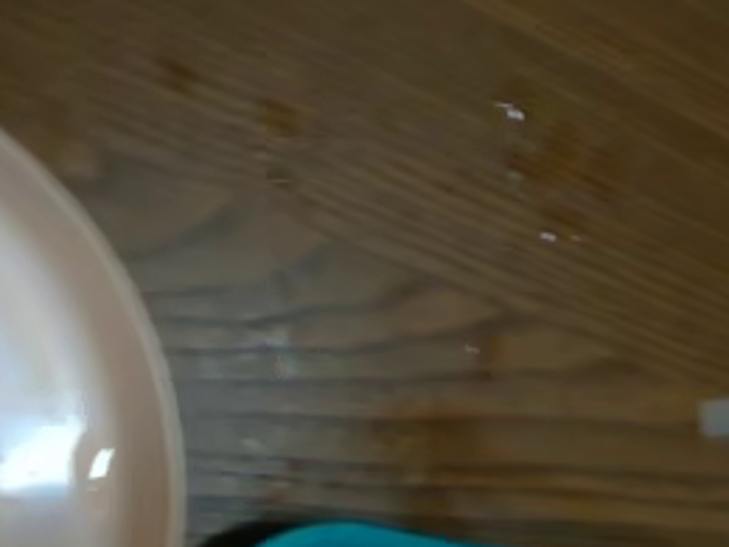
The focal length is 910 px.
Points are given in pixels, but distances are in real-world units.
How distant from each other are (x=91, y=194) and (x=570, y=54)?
0.169 m

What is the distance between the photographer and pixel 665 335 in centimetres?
31.6

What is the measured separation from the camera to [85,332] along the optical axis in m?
0.201

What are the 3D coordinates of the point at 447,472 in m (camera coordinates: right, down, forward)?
(0.024, 0.058, 0.265)

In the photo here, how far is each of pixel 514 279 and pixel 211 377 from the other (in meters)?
0.104

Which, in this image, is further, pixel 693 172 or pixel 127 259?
pixel 693 172

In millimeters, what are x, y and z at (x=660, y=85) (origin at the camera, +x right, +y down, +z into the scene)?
(101, -64, 332)

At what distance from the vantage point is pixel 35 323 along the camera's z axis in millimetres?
201

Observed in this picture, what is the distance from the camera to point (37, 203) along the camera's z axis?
195 millimetres

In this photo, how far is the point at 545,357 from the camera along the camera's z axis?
0.949ft

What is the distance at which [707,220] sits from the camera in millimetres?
333

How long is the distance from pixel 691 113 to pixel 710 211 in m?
0.035

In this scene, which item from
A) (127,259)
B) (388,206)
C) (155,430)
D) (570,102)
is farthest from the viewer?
(570,102)

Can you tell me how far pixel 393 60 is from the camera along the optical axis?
0.911 ft

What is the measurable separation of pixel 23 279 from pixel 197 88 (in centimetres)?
7.5

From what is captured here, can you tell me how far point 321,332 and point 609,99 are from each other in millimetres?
136

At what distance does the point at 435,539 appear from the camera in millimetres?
242

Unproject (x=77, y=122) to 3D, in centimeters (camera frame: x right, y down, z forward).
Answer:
(-7.3, -3.8, 22.7)

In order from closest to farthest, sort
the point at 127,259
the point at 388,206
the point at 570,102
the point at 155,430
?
the point at 155,430, the point at 127,259, the point at 388,206, the point at 570,102

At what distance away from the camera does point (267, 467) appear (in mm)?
237

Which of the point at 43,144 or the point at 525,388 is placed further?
the point at 525,388

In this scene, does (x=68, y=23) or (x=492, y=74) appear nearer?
(x=68, y=23)

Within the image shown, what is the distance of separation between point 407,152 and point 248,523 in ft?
0.385
